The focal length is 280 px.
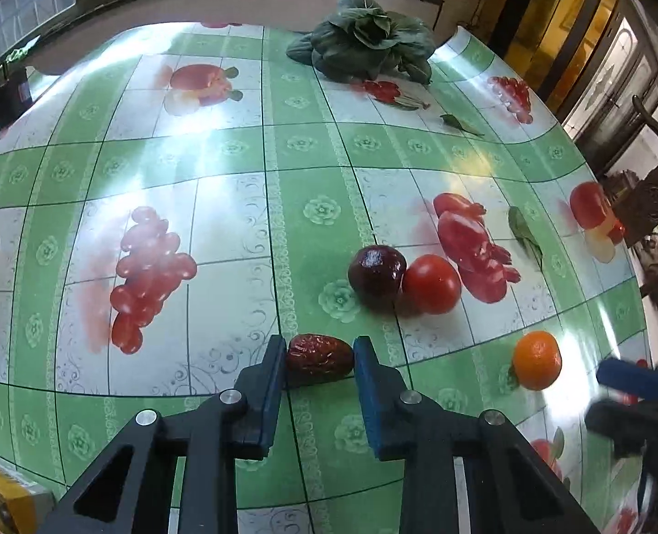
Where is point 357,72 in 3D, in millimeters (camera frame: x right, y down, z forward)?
(33, -212, 255)

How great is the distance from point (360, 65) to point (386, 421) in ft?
1.028

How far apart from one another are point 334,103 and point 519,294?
0.226 m

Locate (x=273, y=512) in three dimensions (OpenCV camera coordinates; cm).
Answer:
(-2.4, 11.2, 9.1)

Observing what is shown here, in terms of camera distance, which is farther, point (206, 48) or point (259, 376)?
point (206, 48)

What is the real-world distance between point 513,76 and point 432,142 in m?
0.210

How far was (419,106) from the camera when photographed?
0.264 m

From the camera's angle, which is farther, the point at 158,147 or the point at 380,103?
the point at 380,103

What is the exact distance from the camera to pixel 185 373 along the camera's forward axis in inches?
4.53

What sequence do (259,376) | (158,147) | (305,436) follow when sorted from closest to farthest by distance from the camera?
(259,376) < (305,436) < (158,147)

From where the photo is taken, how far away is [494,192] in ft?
0.706

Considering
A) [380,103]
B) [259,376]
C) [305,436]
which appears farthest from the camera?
[380,103]

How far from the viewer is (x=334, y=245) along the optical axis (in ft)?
0.525

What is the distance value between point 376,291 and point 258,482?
108mm

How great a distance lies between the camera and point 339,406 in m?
0.120

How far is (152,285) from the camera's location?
132 mm

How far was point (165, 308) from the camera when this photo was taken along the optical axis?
0.128 meters

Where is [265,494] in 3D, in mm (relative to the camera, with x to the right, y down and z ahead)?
(-28, 103, 95)

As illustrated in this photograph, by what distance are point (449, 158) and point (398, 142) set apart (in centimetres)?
5.0

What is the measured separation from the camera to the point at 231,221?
158mm

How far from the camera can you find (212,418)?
0.066 meters

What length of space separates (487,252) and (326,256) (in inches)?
4.59

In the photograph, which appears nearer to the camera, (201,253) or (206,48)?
(201,253)
